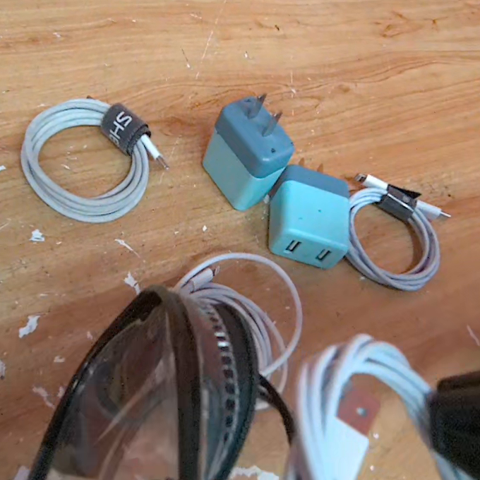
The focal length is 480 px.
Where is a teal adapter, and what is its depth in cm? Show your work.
Location: (252, 147)
Opposite edges: (220, 114), (272, 186)
Apparent span = √((272 − 220)² + (186 − 114)²) = 89 px
Real span ≈ 4.6 cm
Distance = focal length × real span / apparent span = 480 × 4.6 / 89 = 24.8 cm
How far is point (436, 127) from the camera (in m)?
0.377
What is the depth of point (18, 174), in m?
0.253
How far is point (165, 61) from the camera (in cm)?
32.8
